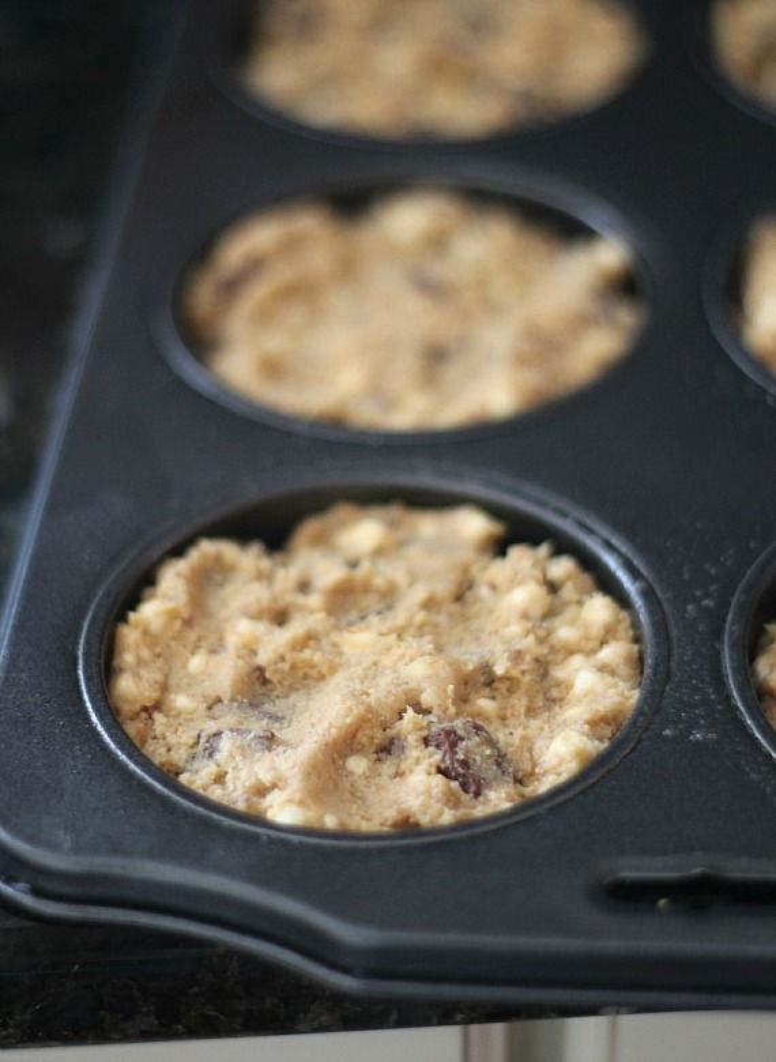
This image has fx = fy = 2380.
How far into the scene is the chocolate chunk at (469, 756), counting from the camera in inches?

About 11.2 in

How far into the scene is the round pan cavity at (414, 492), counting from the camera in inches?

About 12.6 in

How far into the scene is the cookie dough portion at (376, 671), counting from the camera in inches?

About 11.7 in

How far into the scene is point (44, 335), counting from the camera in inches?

About 15.5 in

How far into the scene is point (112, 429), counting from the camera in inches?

About 12.9 in

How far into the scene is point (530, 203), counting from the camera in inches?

About 15.0 in

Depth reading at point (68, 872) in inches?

About 10.4 in

